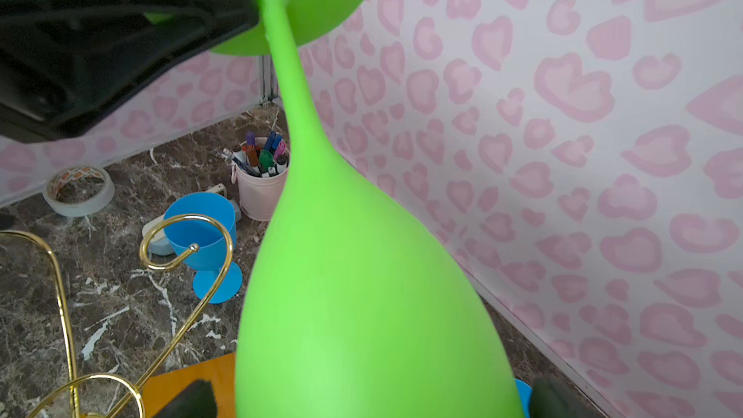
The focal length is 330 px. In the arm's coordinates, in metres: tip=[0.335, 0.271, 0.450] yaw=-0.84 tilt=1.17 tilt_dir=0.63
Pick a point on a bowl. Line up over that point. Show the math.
Bowl: pixel (361, 321)
Going straight down, the gripper lands at: (371, 396)
Offset right in the image ≈ -0.010 m
Offset up in the image ≈ 0.005 m
Image right, in the arm's axes = (cos(yaw), sin(yaw)) = (cos(-0.84), sin(-0.84)) = (0.667, -0.745)
Image up, in the arm's axes = (-sin(yaw), cos(yaw)) = (0.745, 0.667)
Move = offset right × image right + offset up × image up = -0.010 × (0.667, -0.745) + 0.005 × (0.745, 0.667) = (-0.003, 0.011) m
New position = tip + move = (0.335, 0.271) + (-0.003, 0.011) = (0.332, 0.282) m
Length of the move = √((-0.003)² + 0.011²) = 0.011 m
Already lined up (within 0.02 m)? 0.011 < 0.02, so yes
